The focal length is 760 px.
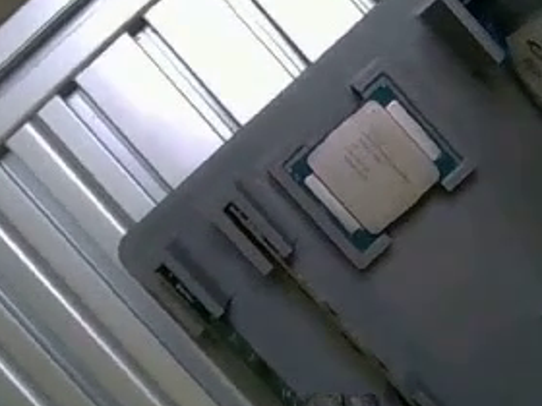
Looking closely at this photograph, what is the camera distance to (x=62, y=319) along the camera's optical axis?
330 mm

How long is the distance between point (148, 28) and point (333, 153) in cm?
9.7

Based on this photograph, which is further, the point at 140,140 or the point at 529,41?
the point at 140,140

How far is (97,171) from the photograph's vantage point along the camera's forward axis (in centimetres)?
32.5

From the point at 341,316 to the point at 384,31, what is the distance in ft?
0.391

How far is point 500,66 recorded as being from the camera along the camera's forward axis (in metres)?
0.310

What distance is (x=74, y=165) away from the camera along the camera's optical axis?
32.5 centimetres

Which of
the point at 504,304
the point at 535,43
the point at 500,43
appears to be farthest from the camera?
the point at 504,304

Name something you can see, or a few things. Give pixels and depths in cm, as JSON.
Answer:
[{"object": "CPU", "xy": [370, 165], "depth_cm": 30.0}, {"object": "gray holder", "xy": [517, 250], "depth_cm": 31.6}, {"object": "ram", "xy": [277, 370], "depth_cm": 32.3}]

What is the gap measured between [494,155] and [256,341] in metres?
0.126

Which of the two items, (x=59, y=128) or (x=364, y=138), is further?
(x=59, y=128)

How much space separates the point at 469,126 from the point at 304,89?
0.069 m

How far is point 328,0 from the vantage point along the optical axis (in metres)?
0.317

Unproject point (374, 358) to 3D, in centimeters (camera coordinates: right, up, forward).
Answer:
(4.3, -6.4, 31.5)

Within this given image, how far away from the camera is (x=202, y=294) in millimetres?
298

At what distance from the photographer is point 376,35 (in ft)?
1.022

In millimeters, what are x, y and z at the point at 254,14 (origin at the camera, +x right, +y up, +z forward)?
(-7, 80, 321)

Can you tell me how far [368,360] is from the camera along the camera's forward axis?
321mm
